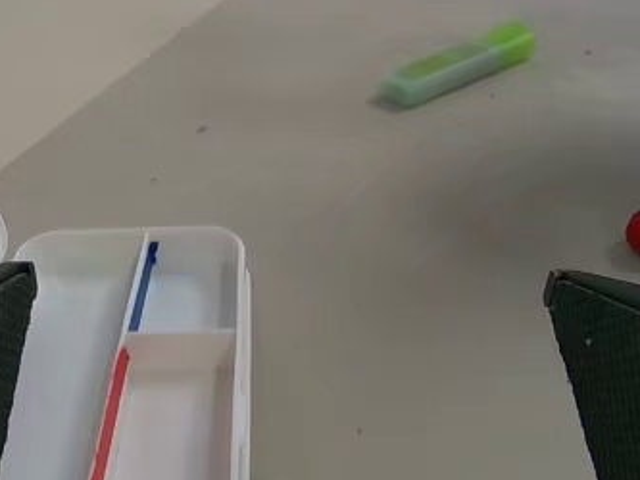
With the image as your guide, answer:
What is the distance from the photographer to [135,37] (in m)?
0.49

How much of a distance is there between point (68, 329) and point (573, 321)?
0.627ft

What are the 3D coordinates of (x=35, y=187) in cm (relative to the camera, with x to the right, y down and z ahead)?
(-13.0, -2.4, 33.6)

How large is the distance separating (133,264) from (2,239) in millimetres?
64

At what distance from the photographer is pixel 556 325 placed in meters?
0.11

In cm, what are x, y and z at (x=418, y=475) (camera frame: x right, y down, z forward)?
(2.7, 6.5, 21.3)

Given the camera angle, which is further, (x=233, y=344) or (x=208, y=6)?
(x=208, y=6)

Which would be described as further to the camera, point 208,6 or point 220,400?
point 208,6

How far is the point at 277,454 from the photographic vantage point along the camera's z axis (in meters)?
0.21

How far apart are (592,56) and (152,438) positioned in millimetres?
373

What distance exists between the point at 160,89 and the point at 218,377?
24.2cm

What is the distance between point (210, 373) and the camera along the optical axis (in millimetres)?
230

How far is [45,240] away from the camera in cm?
27.1

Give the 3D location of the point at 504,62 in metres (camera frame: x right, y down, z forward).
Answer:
(0.104, -0.102, 0.447)

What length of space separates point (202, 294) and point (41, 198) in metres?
0.11

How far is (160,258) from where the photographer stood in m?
0.27

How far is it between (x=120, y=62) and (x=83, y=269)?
0.740ft

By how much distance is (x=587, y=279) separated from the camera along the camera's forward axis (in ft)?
0.33

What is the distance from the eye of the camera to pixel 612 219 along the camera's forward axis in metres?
0.33

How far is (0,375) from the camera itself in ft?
0.28
